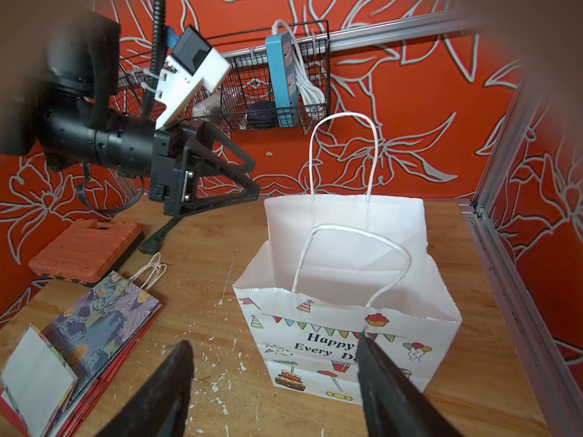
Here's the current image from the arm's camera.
- camera-to-bag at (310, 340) distance: 11 in
- the bag lateral side vs the fingertips: right
